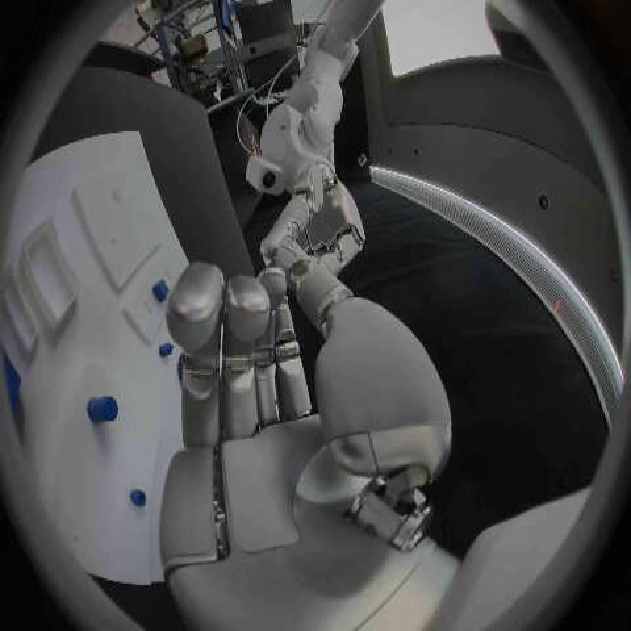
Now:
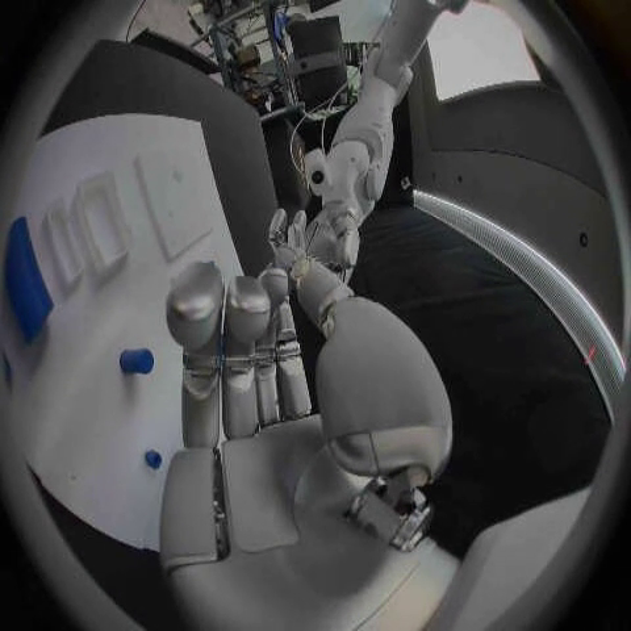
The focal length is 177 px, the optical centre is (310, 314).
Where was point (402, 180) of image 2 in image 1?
[359, 157]
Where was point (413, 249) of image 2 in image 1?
[373, 224]
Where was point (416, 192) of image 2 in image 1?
[373, 168]
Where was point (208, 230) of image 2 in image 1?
[155, 246]
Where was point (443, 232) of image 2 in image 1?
[402, 204]
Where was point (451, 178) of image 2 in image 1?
[408, 152]
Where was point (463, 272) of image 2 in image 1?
[423, 242]
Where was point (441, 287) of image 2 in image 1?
[402, 258]
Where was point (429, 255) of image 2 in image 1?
[389, 229]
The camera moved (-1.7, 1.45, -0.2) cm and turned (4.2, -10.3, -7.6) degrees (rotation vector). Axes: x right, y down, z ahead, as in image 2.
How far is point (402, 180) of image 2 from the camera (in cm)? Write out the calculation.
Same point in image 1: (359, 157)
Lens distortion: too large to triangulate
Depth by eye ≈ 244.3 cm
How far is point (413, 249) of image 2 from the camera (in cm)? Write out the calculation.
Same point in image 1: (373, 224)
Lens distortion: too large to triangulate
Depth by eye ≈ 153.4 cm
